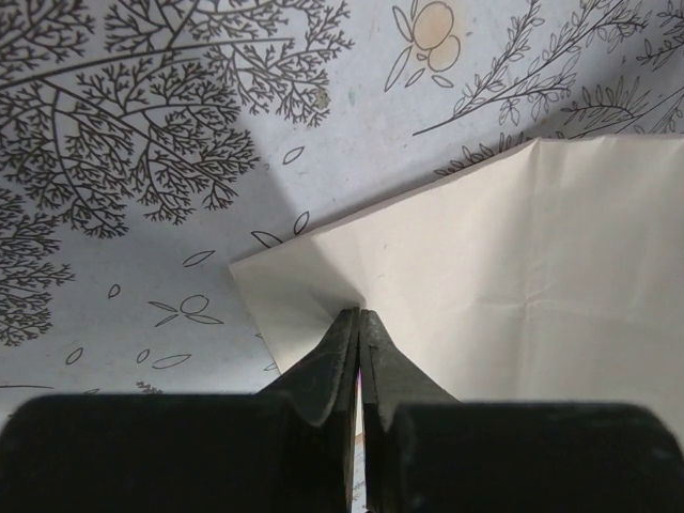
**Tell me the distance between the camera and the surface at (110, 250). (Unit: centimetres) Return JSON.**
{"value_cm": 9.9}

**Tell me the distance between the camera and the surface at (495, 417). (Unit: centimetres) Return JSON.**
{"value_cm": 3.2}

**i need the depth for the surface at (542, 218)
(Unit: centimetres) Return JSON.**
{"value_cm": 15.4}

**How much is the distance from the surface at (495, 417) to the surface at (110, 250)? (Unit: centimetres) Return JSON.**
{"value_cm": 9.0}

